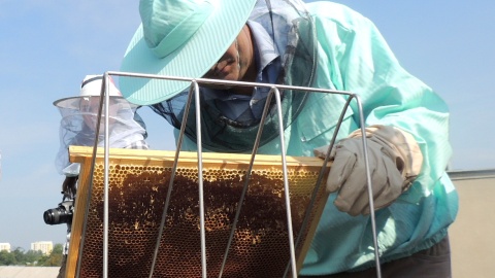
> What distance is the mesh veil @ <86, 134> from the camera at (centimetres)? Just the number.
394
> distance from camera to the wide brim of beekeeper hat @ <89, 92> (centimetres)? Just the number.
421
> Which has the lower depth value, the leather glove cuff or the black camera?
leather glove cuff
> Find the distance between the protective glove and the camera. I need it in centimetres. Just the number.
221
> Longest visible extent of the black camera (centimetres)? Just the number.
11
